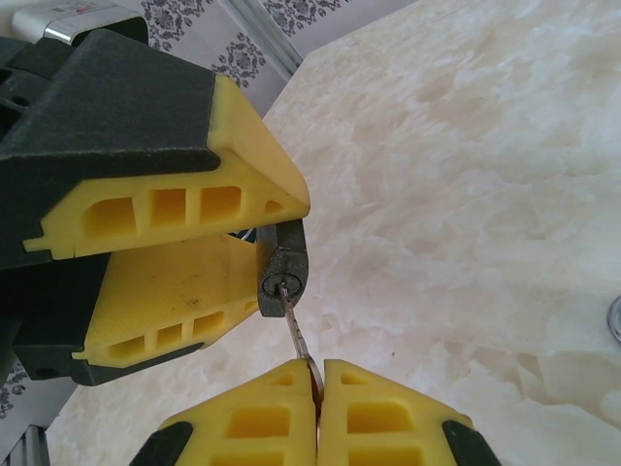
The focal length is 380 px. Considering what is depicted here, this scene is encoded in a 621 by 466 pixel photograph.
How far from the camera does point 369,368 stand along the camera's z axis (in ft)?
0.753

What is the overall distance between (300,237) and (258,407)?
1.73 inches

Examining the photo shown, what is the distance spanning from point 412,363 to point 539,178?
0.441 feet

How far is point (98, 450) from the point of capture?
376 mm

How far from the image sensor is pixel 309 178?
41.7 cm

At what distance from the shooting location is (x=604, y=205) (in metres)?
0.194

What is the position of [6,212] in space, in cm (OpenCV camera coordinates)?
(-5.1, -0.4, 6.4)

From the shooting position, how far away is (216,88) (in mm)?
91

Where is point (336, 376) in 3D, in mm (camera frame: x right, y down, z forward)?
(5, 30, 81)

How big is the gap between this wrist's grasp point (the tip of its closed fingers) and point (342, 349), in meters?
0.165

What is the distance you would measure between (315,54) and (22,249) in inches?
26.48

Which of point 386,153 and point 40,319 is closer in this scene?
point 40,319

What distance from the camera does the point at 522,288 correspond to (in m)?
0.197

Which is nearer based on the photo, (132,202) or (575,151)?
(132,202)

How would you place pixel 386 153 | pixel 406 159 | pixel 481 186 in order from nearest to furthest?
pixel 481 186, pixel 406 159, pixel 386 153

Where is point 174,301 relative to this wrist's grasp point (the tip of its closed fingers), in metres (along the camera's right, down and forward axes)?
(-0.042, -0.016, 0.021)

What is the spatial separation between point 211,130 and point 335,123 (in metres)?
0.396

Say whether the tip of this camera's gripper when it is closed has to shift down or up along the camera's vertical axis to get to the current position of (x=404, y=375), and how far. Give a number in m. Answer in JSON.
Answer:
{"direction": "down", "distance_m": 0.042}

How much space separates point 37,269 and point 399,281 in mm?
200

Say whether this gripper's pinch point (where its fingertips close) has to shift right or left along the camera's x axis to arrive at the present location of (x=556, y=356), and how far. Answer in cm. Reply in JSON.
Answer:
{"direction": "right", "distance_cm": 11.0}

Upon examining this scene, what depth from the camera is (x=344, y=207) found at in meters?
0.342

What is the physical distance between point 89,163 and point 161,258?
0.062m

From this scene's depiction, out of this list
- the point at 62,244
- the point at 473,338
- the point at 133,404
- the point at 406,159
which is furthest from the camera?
the point at 133,404

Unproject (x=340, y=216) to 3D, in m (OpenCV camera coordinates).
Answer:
(0.026, -0.018, 0.338)

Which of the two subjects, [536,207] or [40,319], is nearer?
[40,319]

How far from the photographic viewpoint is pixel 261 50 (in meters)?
0.714

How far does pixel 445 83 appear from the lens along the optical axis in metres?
0.351
